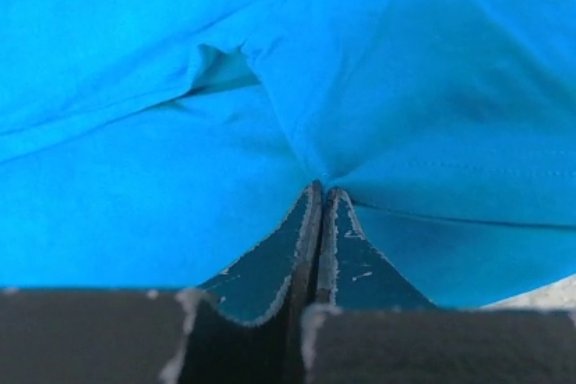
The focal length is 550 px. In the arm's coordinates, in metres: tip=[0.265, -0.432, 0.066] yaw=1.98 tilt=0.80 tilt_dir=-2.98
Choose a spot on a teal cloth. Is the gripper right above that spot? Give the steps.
Teal cloth: at (500, 18)
Spot straight below the gripper: (304, 175)
Offset right in the image ~ 0.068 m
Offset up in the image ~ 0.056 m
Image right, in the arm's axes = (cos(yaw), sin(yaw)) = (cos(1.98), sin(1.98)) = (-0.398, 0.917)
Image up, in the arm's axes = (-sin(yaw), cos(yaw)) = (-0.917, -0.398)
Move = offset right * image right + offset up * image up = 0.068 * (-0.398, 0.917) + 0.056 * (-0.917, -0.398) = (-0.078, 0.040) m
Goal = tip + move = (0.265, -0.432) + (-0.078, 0.040) = (0.187, -0.392) m
Length of the move = sqrt((-0.078)**2 + 0.040**2) = 0.088 m
Lined up (within 0.02 m)? 0.088 >= 0.02, so no
